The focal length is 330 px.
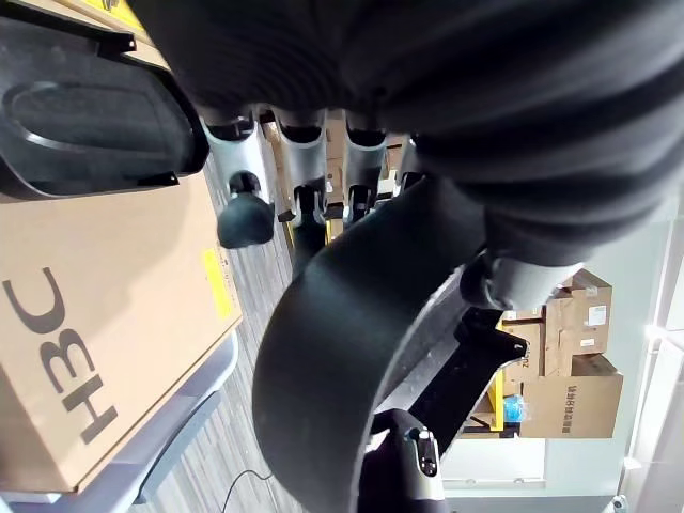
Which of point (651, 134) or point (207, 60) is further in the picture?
point (207, 60)

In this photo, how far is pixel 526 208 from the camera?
2.66 inches

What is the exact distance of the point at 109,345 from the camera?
0.28 meters

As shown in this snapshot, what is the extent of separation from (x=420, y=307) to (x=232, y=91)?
72 mm

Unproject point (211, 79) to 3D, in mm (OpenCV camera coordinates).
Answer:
(-32, -46, 79)

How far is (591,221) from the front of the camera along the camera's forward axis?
6.5 cm

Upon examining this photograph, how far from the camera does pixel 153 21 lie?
65mm

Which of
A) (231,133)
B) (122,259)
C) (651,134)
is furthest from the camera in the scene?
(122,259)

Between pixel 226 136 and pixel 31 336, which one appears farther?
pixel 31 336

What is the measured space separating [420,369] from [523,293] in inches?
7.03

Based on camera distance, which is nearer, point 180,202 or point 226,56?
point 226,56

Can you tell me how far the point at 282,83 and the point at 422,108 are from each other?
0.116 ft

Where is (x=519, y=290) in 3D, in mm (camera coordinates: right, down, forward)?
(49, 4, 97)

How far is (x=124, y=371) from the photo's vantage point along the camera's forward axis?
0.969 ft

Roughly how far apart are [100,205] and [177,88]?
0.541 feet

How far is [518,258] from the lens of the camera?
85 mm

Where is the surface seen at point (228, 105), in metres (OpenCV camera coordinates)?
(-0.033, -0.046, 0.091)

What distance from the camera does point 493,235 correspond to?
0.278 ft

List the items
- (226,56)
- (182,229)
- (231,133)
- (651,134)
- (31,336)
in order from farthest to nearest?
(182,229)
(31,336)
(231,133)
(226,56)
(651,134)

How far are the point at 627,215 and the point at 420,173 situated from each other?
7.5 centimetres

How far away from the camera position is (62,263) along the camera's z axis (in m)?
0.25

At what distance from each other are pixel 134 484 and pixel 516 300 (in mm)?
409

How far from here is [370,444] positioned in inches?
5.89
